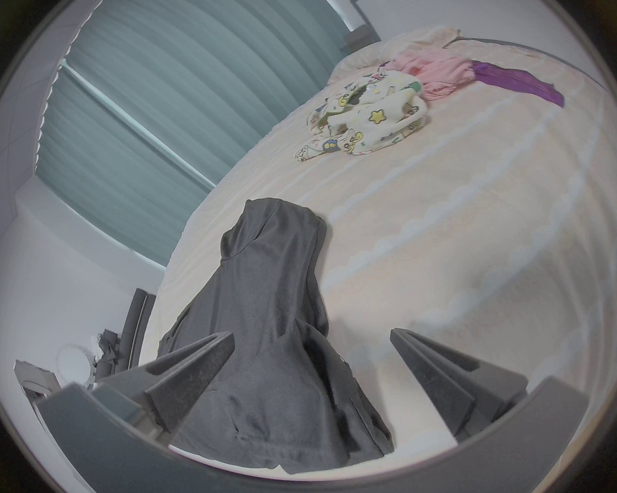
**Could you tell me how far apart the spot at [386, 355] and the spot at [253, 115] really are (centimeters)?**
162.6cm.

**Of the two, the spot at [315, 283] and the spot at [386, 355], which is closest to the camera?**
The spot at [386, 355].

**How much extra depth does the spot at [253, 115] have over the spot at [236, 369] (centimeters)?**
97.6cm.

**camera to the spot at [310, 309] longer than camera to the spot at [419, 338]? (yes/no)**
Yes.

